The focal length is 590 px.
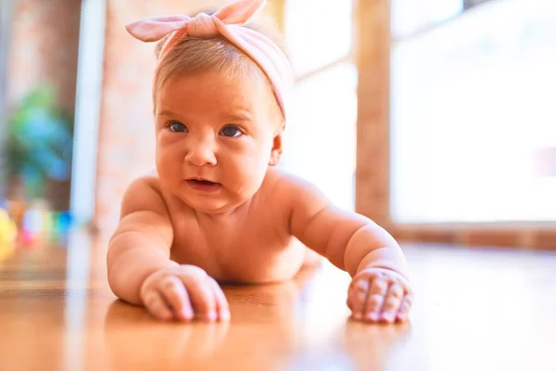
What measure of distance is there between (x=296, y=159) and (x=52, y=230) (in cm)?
205

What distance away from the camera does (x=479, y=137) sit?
2.79 meters

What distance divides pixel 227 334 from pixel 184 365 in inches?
5.4

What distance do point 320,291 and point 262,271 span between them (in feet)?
0.48

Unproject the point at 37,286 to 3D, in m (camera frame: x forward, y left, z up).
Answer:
(1.02, 0.42, -0.17)

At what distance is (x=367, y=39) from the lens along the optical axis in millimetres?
3746

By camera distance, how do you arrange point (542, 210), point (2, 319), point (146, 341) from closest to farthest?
point (146, 341) → point (2, 319) → point (542, 210)

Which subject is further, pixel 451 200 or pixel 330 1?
pixel 330 1

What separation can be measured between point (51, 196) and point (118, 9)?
2.30 m

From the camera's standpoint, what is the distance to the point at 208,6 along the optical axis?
521 centimetres

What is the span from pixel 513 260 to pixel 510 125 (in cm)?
90

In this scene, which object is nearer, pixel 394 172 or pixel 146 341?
pixel 146 341

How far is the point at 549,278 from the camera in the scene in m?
1.30

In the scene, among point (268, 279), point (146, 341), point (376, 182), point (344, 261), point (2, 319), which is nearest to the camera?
point (146, 341)

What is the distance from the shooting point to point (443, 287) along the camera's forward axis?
1.10 metres

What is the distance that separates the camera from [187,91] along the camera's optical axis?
903mm

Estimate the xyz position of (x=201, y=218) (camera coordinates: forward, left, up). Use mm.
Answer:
(1060, 137, -59)

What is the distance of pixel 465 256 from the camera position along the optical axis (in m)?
2.07

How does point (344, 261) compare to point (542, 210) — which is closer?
point (344, 261)

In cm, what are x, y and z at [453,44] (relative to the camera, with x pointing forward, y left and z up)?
(300, -89, 72)

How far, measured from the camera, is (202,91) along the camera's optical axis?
0.90 m

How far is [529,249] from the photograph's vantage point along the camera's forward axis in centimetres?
248

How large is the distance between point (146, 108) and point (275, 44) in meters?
4.30
